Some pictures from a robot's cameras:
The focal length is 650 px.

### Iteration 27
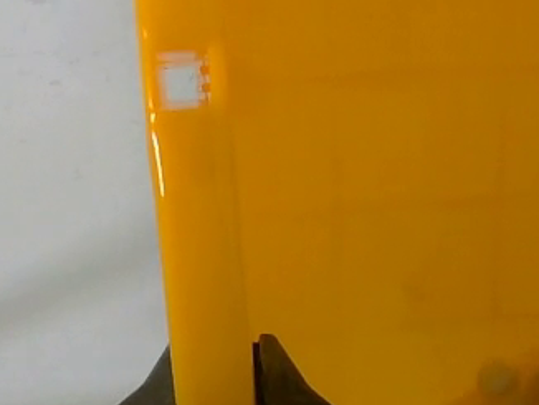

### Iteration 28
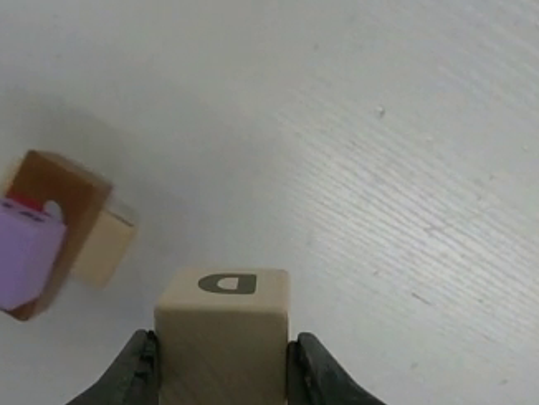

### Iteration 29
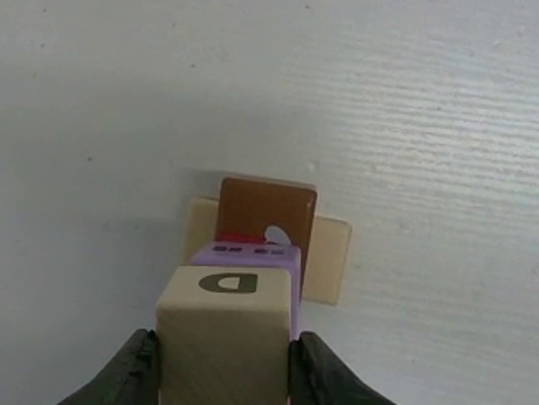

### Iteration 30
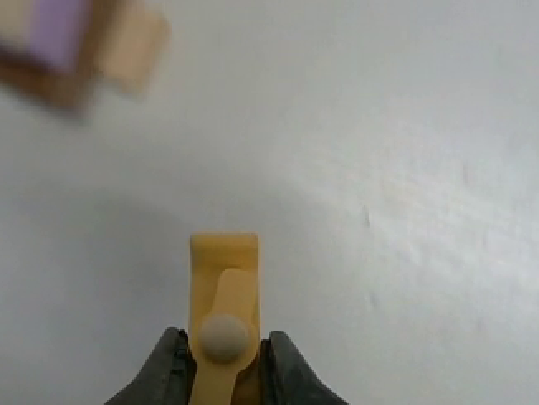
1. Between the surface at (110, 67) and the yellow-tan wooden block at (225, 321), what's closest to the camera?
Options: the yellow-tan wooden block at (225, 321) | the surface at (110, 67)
the yellow-tan wooden block at (225, 321)
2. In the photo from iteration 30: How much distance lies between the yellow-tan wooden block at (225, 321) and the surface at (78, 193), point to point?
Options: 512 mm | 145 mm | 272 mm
145 mm
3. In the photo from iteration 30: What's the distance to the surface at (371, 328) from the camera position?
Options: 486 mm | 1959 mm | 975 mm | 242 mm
242 mm
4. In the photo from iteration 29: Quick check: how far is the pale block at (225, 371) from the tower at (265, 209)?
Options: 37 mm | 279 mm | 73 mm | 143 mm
73 mm
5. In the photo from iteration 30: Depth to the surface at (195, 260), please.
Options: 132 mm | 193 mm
132 mm
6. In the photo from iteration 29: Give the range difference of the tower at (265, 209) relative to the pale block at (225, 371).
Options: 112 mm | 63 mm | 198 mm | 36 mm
63 mm
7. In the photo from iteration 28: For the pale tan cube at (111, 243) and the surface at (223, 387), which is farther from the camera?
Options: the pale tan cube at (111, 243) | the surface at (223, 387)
the pale tan cube at (111, 243)
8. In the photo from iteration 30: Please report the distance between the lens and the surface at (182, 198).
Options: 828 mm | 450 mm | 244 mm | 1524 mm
244 mm
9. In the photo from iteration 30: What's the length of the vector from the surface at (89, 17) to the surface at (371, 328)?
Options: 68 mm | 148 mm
148 mm
